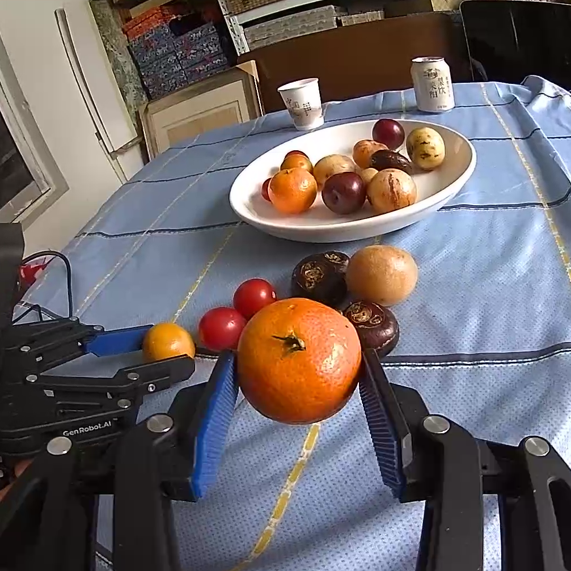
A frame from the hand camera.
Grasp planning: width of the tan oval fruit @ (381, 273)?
Close to 4.5 centimetres.

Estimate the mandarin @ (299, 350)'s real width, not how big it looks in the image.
Just about 4.0 centimetres.

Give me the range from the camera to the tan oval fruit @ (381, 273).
Maybe 20.8 centimetres.

